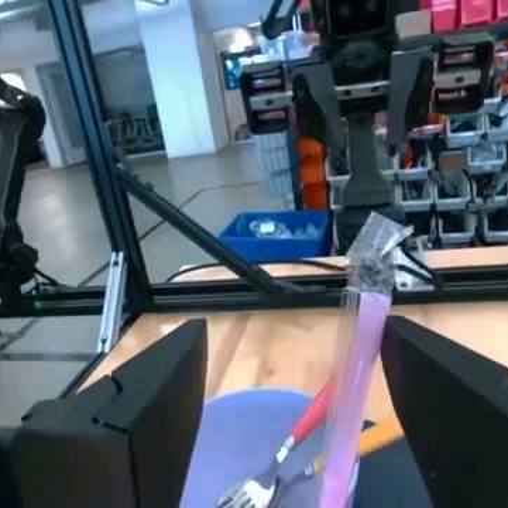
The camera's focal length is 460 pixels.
Figure out if the end effector must move up or down in its own image frame to point at the red handle. Reply in plain English.
Answer:
Move down in the image.
For alignment with the red handle, would you move the gripper left or right? Reply in plain English.
Answer:
For the red handle, it's right.
Tell me whether the jaws would still fall short of the red handle once pushed 40 cm along their axis.
Answer:
no
